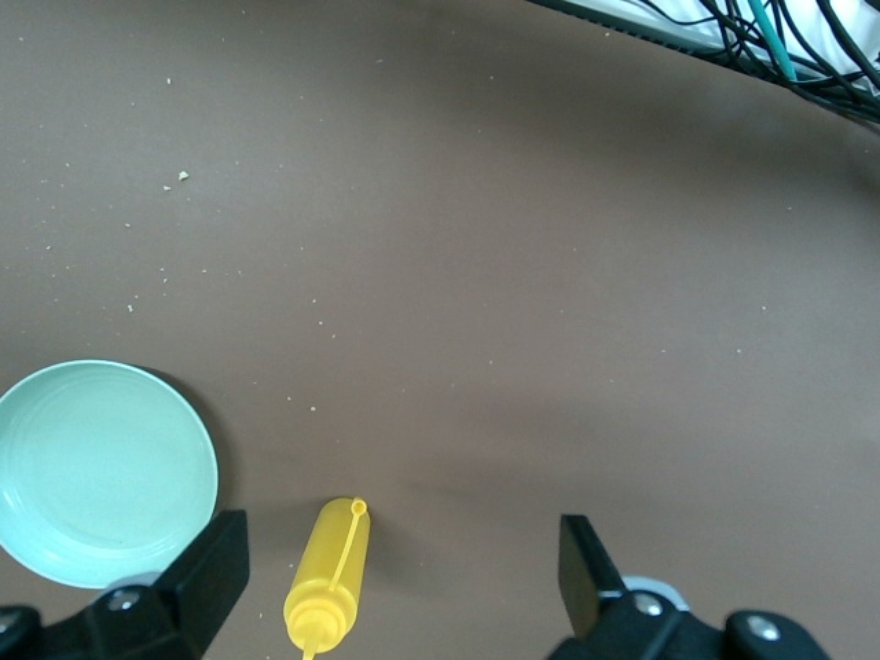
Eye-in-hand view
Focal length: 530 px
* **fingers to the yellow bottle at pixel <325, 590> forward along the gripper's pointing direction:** 16.6 centimeters
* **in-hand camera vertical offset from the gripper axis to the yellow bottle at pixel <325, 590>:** Down: 12.7 centimeters
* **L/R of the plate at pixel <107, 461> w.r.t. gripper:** Left
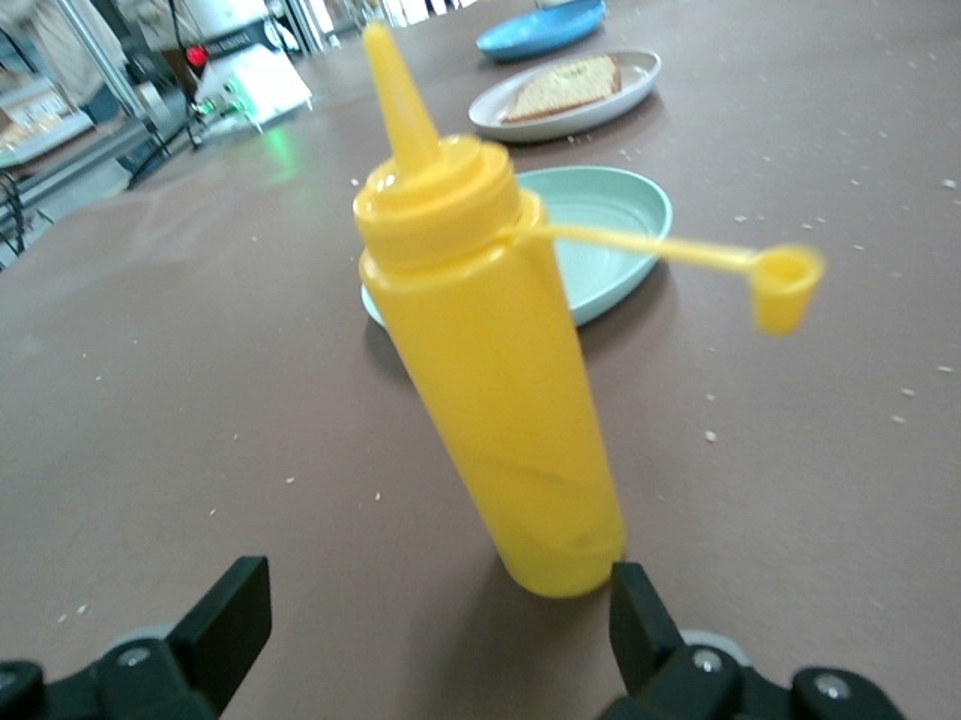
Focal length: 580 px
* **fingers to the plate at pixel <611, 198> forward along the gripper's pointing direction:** 24.9 centimeters
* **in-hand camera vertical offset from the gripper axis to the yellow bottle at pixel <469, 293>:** Up: 7.9 centimeters
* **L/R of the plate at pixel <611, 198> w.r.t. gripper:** Right
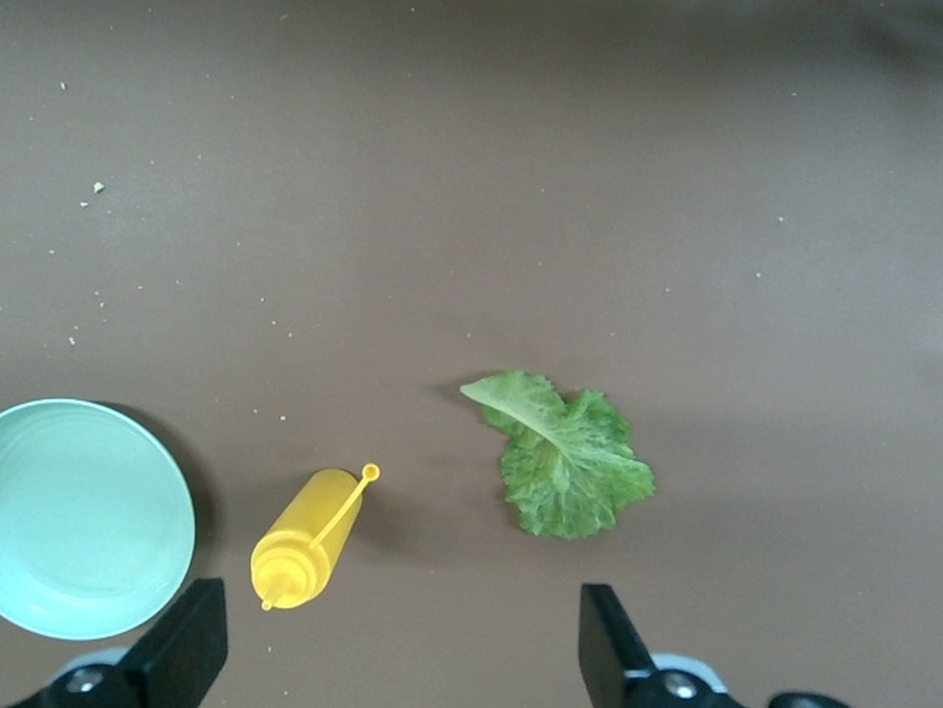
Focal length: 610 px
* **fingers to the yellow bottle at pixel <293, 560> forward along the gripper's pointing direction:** 17.5 centimeters
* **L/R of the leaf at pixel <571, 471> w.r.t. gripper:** Right
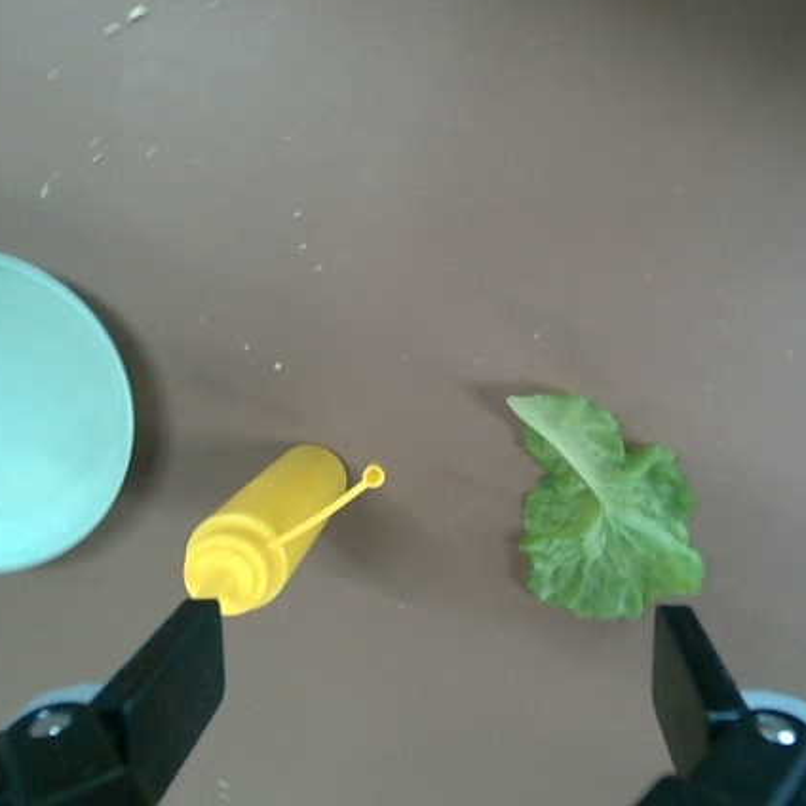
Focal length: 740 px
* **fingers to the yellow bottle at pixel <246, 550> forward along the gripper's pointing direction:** 15.8 centimeters
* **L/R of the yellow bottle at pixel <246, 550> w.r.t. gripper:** Left
